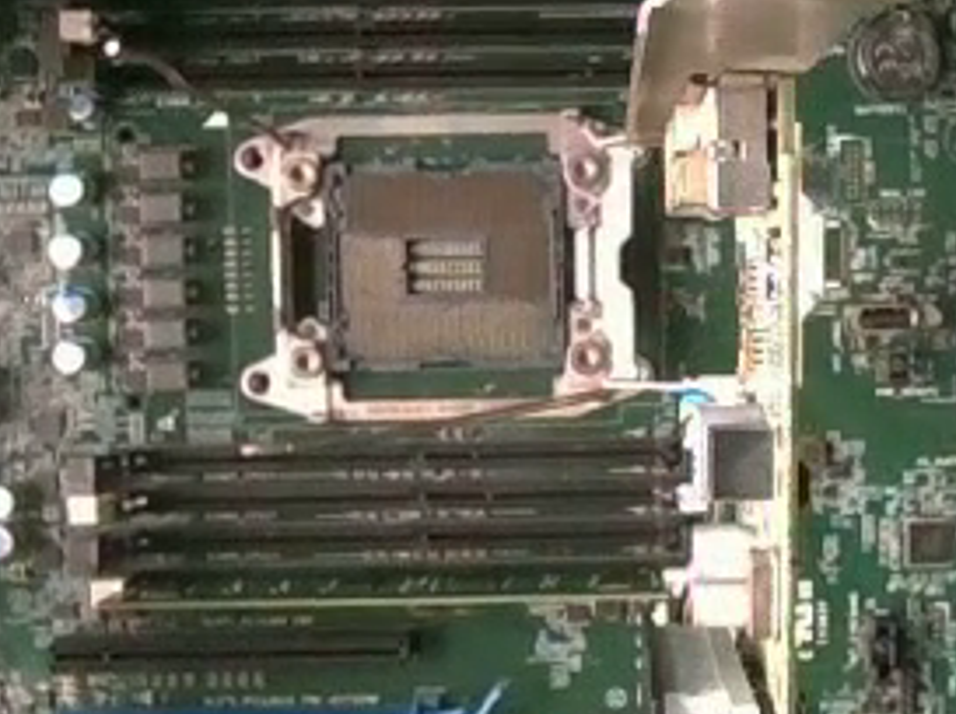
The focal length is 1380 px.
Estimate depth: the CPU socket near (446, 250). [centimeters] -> 34.4 centimeters
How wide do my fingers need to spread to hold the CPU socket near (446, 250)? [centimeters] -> 8.5 centimeters
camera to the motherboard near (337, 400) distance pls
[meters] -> 0.345 meters
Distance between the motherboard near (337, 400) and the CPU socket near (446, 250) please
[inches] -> 1.8 inches
